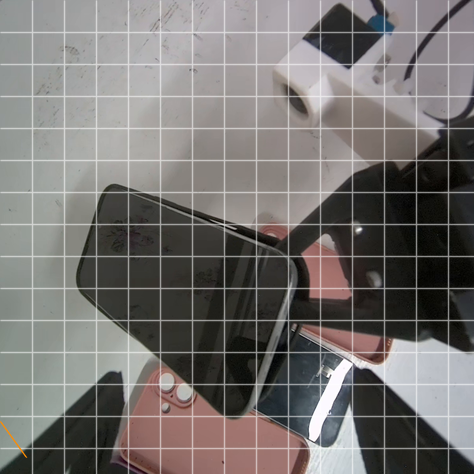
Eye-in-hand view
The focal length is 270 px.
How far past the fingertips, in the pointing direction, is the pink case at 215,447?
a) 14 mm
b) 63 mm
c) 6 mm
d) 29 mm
b
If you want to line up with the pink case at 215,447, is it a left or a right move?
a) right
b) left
b
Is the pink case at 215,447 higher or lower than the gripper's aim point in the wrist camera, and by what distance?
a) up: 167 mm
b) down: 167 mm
b
